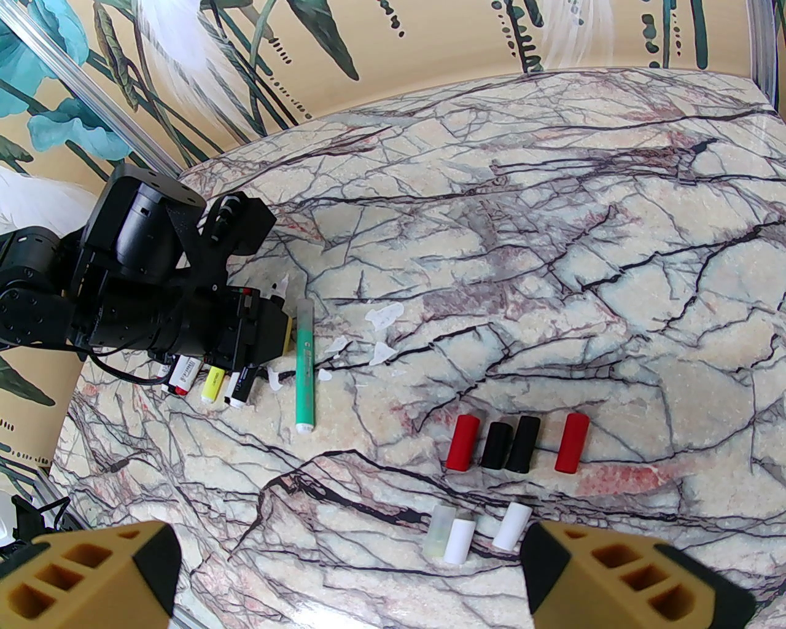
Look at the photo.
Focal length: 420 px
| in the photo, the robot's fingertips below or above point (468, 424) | below |
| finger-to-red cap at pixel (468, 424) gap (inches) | 7.6 |
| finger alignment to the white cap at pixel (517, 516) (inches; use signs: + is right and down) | [3.9, 4.9] |
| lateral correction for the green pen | left |
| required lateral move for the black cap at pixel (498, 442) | right |
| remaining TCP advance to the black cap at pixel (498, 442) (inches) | 5.1 |
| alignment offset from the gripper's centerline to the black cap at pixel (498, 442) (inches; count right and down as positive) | [3.6, 4.0] |
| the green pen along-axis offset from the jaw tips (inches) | 9.5 |
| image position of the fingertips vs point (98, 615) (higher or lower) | higher |
